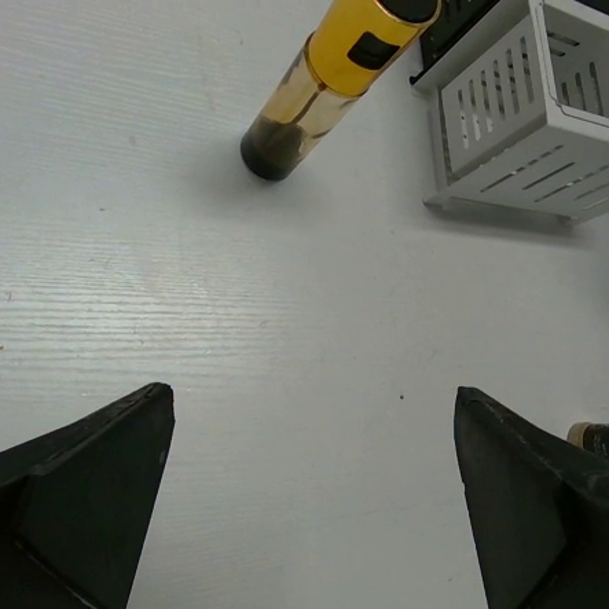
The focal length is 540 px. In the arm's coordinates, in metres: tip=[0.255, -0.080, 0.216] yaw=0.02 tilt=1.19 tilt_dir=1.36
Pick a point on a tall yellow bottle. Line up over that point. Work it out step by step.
Tall yellow bottle: at (334, 76)
Spot straight below the gripper: (159, 434)
Error right in the picture ~ 0.047 m
Error up in the picture ~ 0.175 m
Picture right, in the arm's axes = (cos(yaw), sin(yaw)) = (cos(0.02), sin(0.02)) = (1.000, 0.020)
Picture up, in the arm's axes = (-sin(yaw), cos(yaw)) = (-0.020, 1.000)
Move = error right * picture right + error up * picture up = 0.047 * (1.000, 0.020) + 0.175 * (-0.020, 1.000) = (0.043, 0.176) m
New position = tip + move = (0.255, -0.080) + (0.043, 0.176) = (0.298, 0.096) m
Distance to move = sqrt(0.043**2 + 0.176**2) = 0.181 m
Lined up before the move (within 0.02 m)? 0.181 >= 0.02, so no
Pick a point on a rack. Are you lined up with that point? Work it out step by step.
Rack: at (561, 116)
Spot straight below the gripper: (159, 434)
Error right in the picture ~ 0.206 m
Error up in the picture ~ 0.201 m
Picture right, in the arm's axes = (cos(yaw), sin(yaw)) = (cos(0.02), sin(0.02)) = (1.000, 0.020)
Picture up, in the arm's axes = (-sin(yaw), cos(yaw)) = (-0.020, 1.000)
Move = error right * picture right + error up * picture up = 0.206 * (1.000, 0.020) + 0.201 * (-0.020, 1.000) = (0.202, 0.205) m
New position = tip + move = (0.255, -0.080) + (0.202, 0.205) = (0.457, 0.125) m
Distance to move = sqrt(0.202**2 + 0.205**2) = 0.288 m
Lined up (within 0.02 m)? 0.288 >= 0.02, so no
